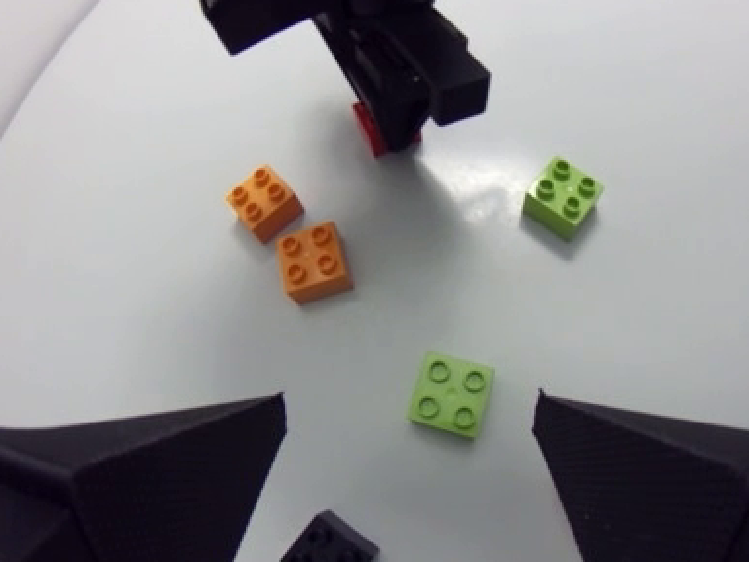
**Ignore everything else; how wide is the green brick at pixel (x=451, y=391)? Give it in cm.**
3.2 centimeters wide.

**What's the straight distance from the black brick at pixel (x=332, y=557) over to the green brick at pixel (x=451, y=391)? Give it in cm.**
Around 9.1 centimeters, point to point.

